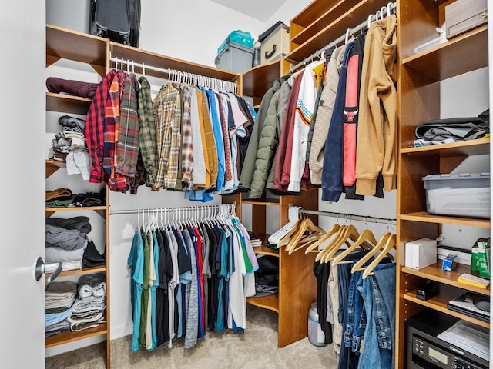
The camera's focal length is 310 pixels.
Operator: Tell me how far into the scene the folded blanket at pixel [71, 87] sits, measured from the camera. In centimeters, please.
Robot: 212.9 cm.
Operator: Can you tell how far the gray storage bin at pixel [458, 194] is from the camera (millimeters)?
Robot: 1449 mm.
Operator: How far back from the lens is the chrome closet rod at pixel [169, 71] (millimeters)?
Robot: 2487 mm.
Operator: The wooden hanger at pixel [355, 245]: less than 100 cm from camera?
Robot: No.
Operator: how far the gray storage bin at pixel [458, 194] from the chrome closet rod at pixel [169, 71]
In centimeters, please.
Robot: 211.4 cm.
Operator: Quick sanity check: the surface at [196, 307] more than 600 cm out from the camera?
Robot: No.
